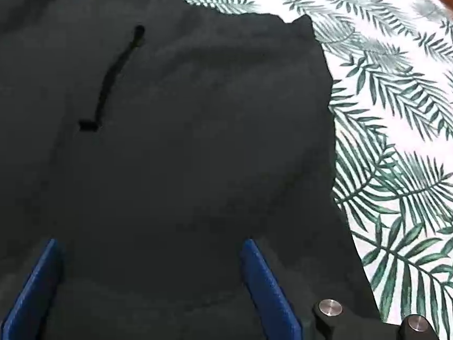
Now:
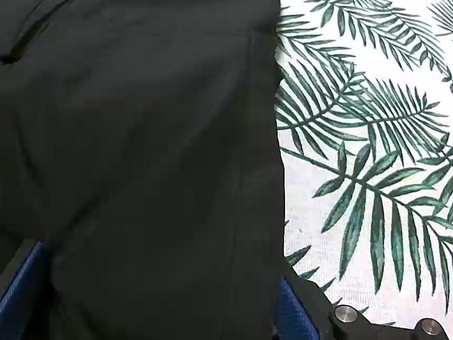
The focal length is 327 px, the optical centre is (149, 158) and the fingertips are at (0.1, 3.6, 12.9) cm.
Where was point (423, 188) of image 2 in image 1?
[440, 257]
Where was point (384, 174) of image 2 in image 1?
[411, 245]
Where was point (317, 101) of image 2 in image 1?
[358, 175]
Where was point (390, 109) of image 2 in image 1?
[416, 182]
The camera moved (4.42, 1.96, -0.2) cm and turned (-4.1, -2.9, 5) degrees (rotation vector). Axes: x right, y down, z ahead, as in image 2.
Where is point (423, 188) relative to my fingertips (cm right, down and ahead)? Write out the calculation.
Same point in image 1: (440, 257)
Lens distortion: too large to triangulate
Depth by eye ~ 13.4 cm
Right of the camera ~ 15.3 cm
Down from the camera ~ 1.7 cm
Offset = (right, down, depth) - fingertips = (15.3, 1.7, 13.4) - (0.1, 3.6, 12.9) = (15.2, -1.9, 0.5) cm
Would closing now pinch that exact spot? no
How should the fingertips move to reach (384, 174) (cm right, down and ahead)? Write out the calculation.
Same point in image 1: (411, 245)
Lens distortion: too large to triangulate
Depth by eye ~ 14.3 cm
Right of the camera ~ 12.7 cm
Down from the camera ~ 0.8 cm
Offset = (right, down, depth) - fingertips = (12.7, 0.8, 14.3) - (0.1, 3.6, 12.9) = (12.6, -2.8, 1.4) cm
Would closing now pinch that exact spot? no
